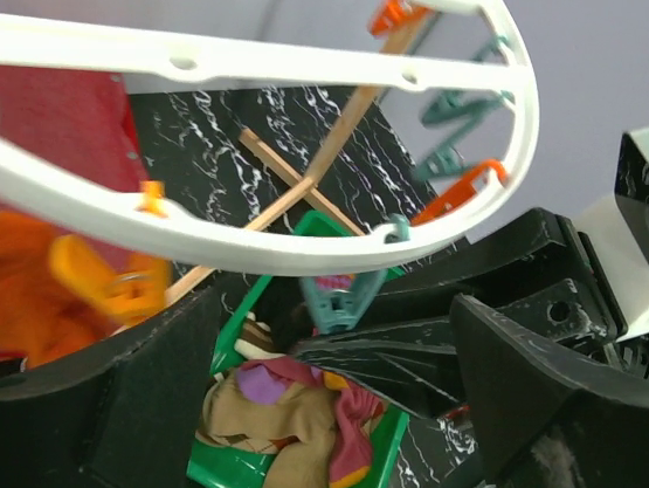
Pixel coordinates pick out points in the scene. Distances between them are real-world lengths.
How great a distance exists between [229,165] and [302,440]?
16.61 inches

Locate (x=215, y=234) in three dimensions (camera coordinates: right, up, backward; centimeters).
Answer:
(-3.0, 0.3, -12.8)

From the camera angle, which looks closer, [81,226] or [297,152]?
[81,226]

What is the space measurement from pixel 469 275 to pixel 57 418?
0.168 m

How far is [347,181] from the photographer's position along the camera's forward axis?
0.815 metres

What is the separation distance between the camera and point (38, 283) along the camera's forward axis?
1.348ft

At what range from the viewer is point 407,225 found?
160 mm

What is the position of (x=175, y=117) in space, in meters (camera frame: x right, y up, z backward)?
(-0.233, 0.199, -0.725)

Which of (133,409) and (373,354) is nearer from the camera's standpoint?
(133,409)

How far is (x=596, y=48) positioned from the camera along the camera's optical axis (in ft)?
2.207

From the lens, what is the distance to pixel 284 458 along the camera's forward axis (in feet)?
1.664

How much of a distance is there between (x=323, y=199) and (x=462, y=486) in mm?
460

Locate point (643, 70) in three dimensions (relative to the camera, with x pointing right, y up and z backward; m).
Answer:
(0.460, 0.250, -0.632)

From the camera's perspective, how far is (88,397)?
0.070 metres

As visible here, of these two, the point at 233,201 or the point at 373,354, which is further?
the point at 233,201

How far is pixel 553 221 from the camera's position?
0.188 metres

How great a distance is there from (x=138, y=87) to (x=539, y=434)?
0.757 m

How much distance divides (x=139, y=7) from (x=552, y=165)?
0.674 meters

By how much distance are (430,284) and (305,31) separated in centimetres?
69.7

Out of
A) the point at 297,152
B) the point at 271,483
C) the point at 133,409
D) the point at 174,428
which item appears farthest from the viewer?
the point at 297,152

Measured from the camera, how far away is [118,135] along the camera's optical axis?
554mm

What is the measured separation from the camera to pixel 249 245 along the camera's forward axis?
13.1 cm

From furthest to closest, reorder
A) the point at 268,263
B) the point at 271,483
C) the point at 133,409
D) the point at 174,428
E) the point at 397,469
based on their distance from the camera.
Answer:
the point at 397,469 > the point at 271,483 > the point at 268,263 > the point at 174,428 > the point at 133,409
